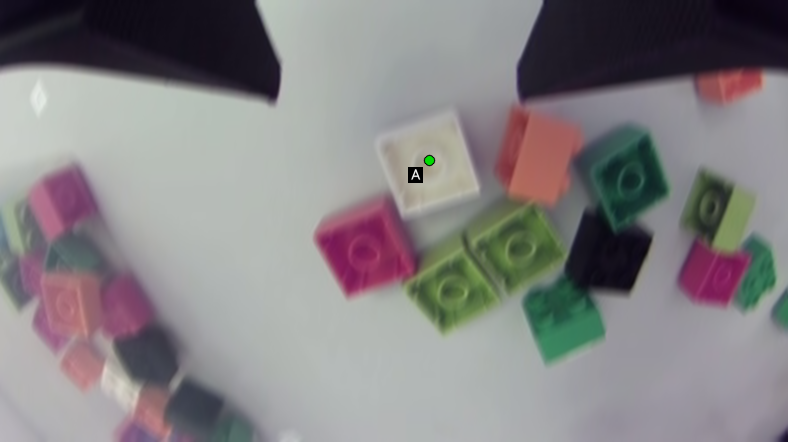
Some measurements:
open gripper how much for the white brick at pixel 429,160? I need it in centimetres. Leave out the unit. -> 3.2
